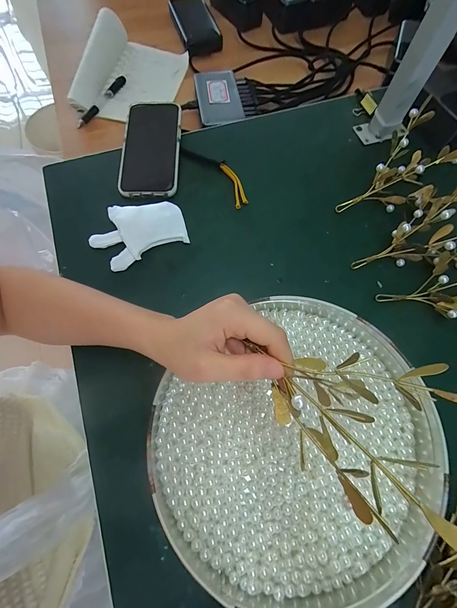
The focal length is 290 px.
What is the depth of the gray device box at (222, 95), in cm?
49.0
